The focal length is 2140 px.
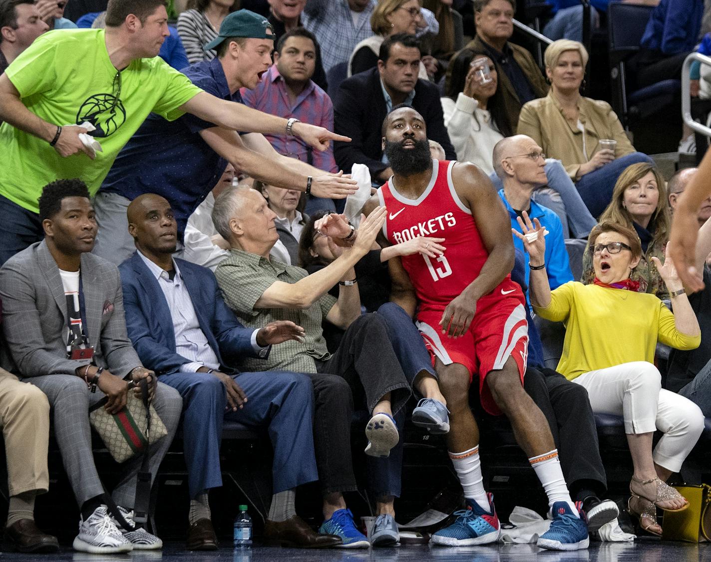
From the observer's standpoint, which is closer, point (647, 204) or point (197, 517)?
point (197, 517)

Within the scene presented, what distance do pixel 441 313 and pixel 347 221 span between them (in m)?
0.61

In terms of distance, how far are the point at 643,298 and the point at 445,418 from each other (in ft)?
7.02

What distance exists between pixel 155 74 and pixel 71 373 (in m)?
1.65

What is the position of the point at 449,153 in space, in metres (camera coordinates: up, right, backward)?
(0.81, 0.60, -13.64)

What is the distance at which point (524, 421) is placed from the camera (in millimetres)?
8836

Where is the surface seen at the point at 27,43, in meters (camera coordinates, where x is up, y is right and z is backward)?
(1.21, -1.67, -10.90)

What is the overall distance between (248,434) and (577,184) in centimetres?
582

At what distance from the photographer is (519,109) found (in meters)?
15.4

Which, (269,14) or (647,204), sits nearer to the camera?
(647,204)

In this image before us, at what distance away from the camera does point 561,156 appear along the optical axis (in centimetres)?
1465

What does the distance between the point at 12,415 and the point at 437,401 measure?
1705 mm

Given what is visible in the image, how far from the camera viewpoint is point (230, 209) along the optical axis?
32.8 ft

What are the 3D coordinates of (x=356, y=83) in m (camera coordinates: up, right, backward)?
(1.25, 0.01, -13.52)

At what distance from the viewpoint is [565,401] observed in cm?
925

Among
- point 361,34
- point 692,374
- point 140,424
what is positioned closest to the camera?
point 140,424

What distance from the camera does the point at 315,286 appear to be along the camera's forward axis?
9312mm

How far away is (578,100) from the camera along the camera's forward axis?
15.1 meters

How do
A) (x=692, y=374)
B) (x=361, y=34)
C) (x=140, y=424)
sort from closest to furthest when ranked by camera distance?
1. (x=140, y=424)
2. (x=692, y=374)
3. (x=361, y=34)

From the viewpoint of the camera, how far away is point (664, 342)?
10.2m

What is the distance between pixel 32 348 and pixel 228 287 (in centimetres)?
150

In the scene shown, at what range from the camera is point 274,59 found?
45.3 feet

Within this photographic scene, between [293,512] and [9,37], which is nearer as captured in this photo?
[293,512]
